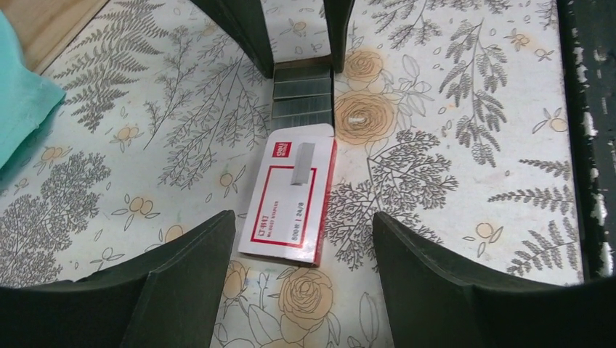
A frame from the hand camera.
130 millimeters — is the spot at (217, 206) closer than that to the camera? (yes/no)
no
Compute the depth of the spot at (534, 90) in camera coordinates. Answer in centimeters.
~17.3 centimeters
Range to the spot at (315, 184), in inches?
~6.3 inches
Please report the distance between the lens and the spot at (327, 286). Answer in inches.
~5.8 inches
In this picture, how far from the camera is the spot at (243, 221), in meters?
~0.171 meters
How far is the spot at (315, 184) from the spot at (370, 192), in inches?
~1.2 inches
